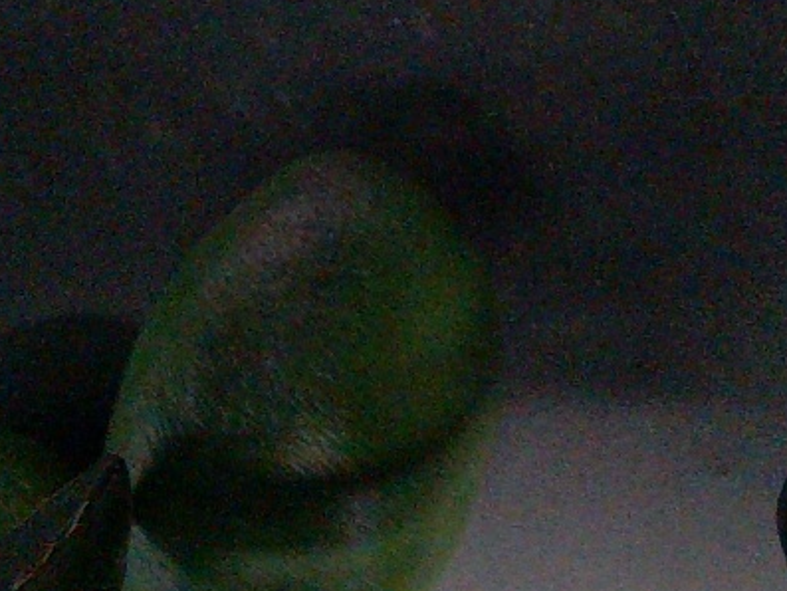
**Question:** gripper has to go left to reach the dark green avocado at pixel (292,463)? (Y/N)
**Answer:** Y

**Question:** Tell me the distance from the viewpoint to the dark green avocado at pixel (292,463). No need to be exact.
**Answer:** 10 centimetres

